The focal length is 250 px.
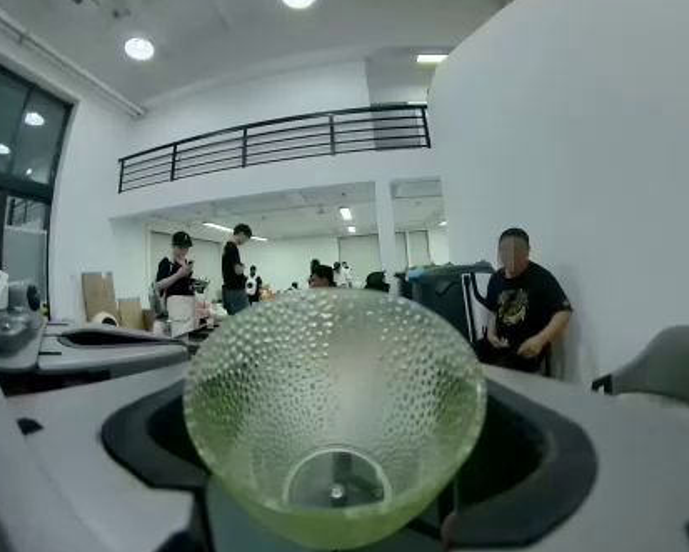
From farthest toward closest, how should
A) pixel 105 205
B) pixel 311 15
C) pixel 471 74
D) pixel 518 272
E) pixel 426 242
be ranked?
pixel 426 242, pixel 105 205, pixel 311 15, pixel 471 74, pixel 518 272

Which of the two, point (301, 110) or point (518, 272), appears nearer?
point (518, 272)

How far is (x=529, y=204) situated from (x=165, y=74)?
6.563 metres

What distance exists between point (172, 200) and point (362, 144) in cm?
351.8

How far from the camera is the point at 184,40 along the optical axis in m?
2.977

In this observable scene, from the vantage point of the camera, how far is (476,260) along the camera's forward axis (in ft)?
8.264

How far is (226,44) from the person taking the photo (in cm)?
324.0

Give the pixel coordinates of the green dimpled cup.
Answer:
(334, 406)

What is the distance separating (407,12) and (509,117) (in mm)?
3907

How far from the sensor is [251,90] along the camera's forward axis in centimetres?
379.9

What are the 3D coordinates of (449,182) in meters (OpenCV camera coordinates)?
(1.401, -1.205, 3.021)

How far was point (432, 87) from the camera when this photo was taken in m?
2.933

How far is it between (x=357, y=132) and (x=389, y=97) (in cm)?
144.2

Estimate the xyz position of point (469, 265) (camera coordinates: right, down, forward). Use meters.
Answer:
(0.993, -0.062, 1.882)

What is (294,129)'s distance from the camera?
3.714 meters

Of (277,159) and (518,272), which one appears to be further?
(277,159)

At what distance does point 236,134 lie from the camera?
3800 mm

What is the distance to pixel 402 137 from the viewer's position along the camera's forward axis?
356.2 cm
